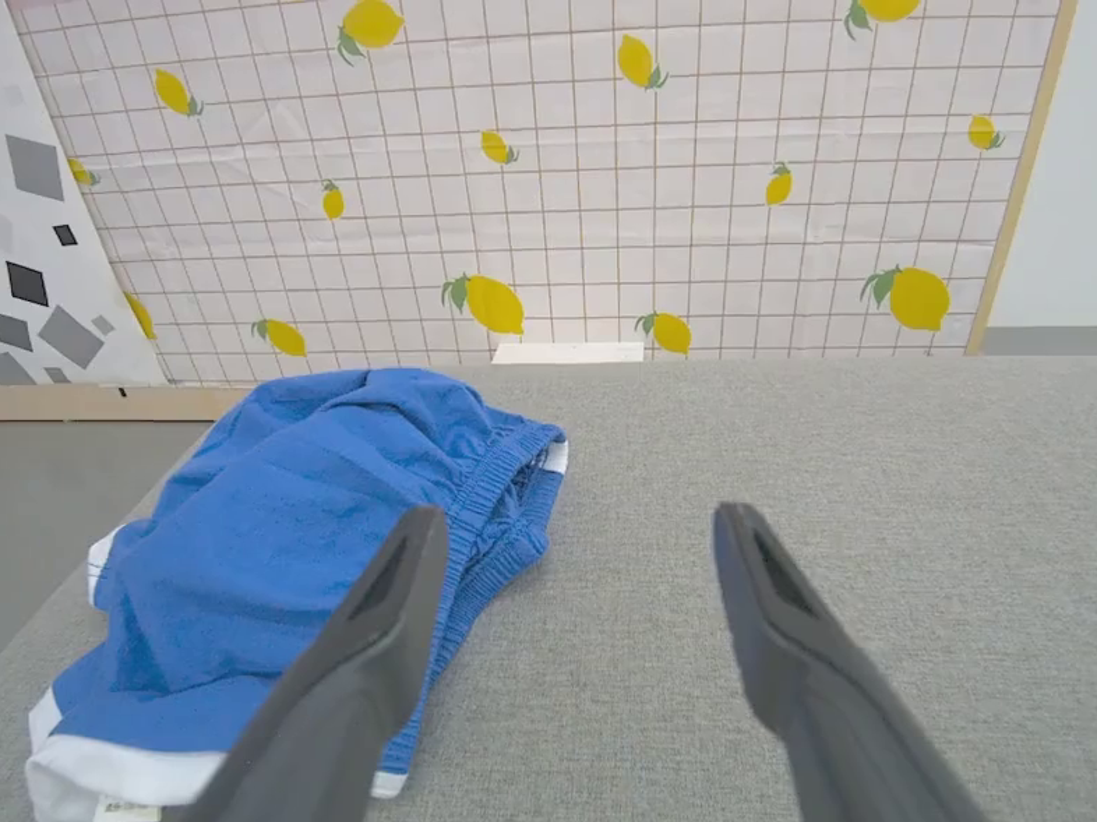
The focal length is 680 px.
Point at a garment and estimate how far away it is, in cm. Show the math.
Position in the image: (353, 444)
Edge pixels: (164, 805), (426, 371)
Apparent size = √((426 - 164)² + (805 - 371)²) = 507 px
Actual size ≈ 18.1 cm
Depth = focal length × actual size / apparent size = 680 × 18.1 / 507 = 24.3 cm
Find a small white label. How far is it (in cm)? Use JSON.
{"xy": [117, 814], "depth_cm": 21.3}
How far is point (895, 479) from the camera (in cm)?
33.7
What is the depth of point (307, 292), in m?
0.99
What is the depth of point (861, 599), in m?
0.28
